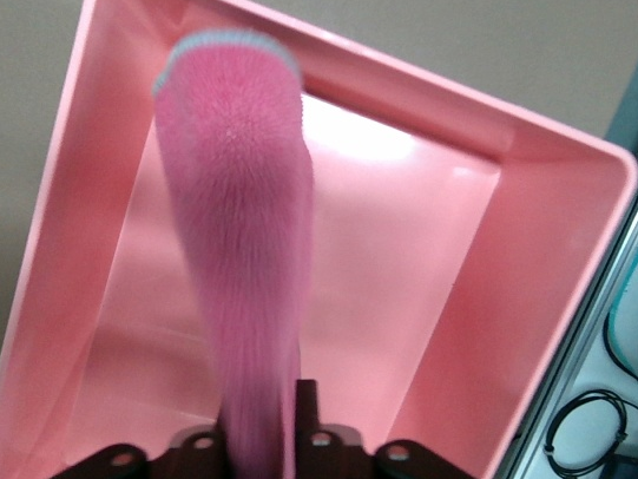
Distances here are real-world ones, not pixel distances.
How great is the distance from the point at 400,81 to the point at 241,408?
0.154m

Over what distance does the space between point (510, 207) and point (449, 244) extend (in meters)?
0.046

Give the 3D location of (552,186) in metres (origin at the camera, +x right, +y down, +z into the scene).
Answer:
(0.129, -0.029, 0.254)

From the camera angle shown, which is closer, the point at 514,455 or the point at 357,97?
the point at 357,97

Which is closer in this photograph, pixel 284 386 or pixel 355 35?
pixel 284 386

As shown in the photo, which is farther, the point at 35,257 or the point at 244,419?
the point at 35,257

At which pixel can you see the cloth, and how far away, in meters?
(243, 245), 0.133 meters

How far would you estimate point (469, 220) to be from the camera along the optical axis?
1.016 feet

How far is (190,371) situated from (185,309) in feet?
0.146

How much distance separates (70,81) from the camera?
174 millimetres

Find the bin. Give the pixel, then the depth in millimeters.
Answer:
(539, 258), 248 millimeters

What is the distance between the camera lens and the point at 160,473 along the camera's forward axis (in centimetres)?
10.9

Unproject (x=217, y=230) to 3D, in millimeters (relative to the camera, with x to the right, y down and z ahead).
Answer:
(-30, -3, 134)

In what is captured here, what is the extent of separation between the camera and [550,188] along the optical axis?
0.836 feet

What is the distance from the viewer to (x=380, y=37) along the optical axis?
0.278 metres

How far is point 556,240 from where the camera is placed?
9.45 inches

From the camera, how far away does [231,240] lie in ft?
0.437

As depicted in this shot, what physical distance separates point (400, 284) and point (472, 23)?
17.2cm

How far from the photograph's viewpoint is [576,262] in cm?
22.3
